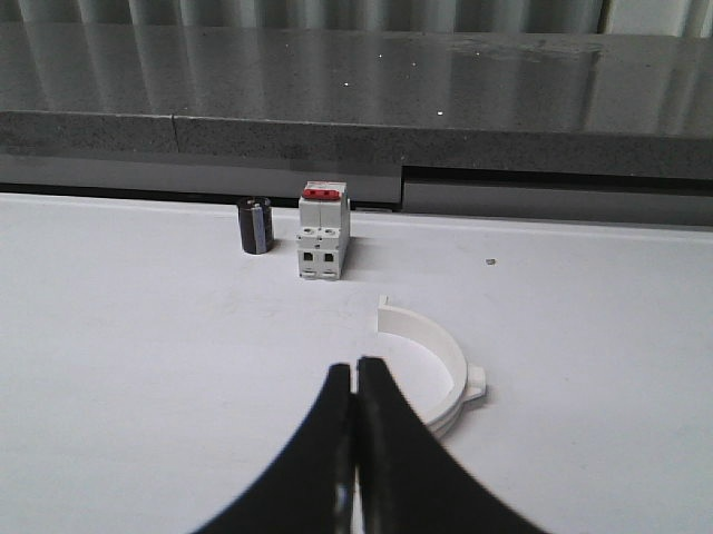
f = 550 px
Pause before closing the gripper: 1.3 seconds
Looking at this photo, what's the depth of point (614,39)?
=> 94.3 centimetres
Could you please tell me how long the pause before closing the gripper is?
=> 1.3 seconds
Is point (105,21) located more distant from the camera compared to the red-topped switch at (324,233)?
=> yes
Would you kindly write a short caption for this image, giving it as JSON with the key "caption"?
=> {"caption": "A few small objects on a white surface, seen from above a dark gripper"}
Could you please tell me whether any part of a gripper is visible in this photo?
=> Yes, it is.
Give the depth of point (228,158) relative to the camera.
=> 56.8 centimetres
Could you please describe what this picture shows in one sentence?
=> A dark gripper reaches in over a white surface holding a curved white object, a small white block with a red top and a small black object, with a dark speckled slab behind them.
